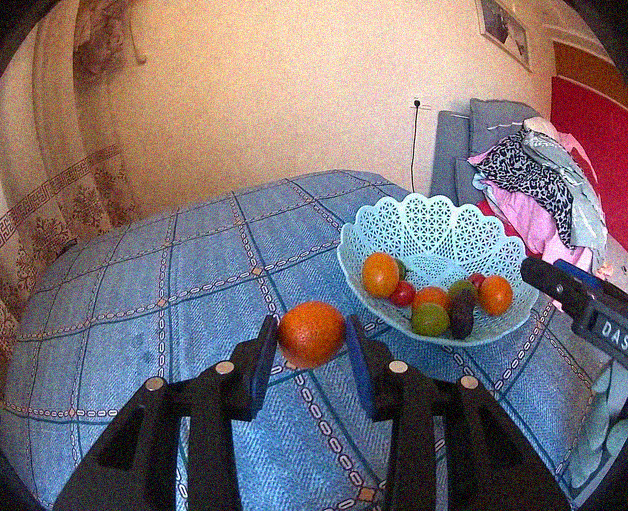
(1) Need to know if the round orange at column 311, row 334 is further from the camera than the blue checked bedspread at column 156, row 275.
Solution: no
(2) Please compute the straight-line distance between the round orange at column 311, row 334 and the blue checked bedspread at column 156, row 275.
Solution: approximately 270 millimetres
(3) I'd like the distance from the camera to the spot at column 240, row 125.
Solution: approximately 882 millimetres
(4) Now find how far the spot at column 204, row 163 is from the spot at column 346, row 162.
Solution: approximately 692 millimetres
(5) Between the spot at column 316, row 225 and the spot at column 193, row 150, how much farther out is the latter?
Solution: approximately 521 millimetres
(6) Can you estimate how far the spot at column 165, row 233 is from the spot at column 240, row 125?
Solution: approximately 738 millimetres
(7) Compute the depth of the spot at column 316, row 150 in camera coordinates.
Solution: approximately 1069 millimetres
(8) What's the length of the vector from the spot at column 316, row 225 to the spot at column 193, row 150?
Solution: approximately 839 millimetres
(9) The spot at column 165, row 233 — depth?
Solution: approximately 367 millimetres
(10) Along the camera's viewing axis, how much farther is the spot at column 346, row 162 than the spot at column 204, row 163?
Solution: approximately 238 millimetres
